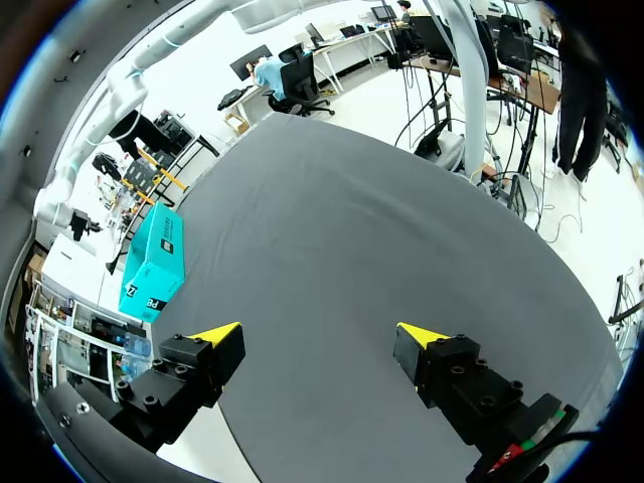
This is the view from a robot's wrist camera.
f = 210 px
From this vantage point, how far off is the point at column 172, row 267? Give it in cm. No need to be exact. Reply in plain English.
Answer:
About 56 cm.
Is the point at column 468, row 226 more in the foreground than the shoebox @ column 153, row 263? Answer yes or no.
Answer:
Yes.
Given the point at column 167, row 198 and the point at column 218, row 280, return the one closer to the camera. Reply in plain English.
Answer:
The point at column 218, row 280, I think.
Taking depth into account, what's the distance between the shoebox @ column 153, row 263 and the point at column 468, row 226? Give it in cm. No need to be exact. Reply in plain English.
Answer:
approx 76 cm
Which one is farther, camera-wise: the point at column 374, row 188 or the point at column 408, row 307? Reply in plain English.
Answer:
The point at column 374, row 188, by depth.
